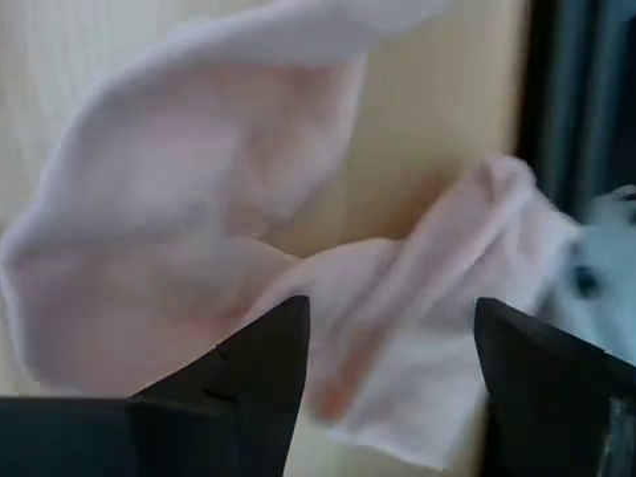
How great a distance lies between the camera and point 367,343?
0.384 feet

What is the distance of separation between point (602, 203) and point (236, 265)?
4.36 inches

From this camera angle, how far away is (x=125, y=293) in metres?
0.121

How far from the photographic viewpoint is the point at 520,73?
11.9 cm

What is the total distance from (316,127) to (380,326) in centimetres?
5.6

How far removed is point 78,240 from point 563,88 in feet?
0.451

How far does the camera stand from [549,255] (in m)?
0.111

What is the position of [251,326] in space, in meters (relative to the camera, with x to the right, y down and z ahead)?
(-0.013, 0.017, 0.085)

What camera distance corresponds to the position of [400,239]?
0.126 meters

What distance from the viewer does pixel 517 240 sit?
0.112 metres

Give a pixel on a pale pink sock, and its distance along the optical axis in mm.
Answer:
(204, 252), 119 mm

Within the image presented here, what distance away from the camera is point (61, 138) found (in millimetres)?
107

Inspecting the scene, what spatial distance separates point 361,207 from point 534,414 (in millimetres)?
70

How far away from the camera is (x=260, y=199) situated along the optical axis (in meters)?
0.118

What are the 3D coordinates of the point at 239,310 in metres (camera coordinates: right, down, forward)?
(-0.022, 0.021, 0.123)
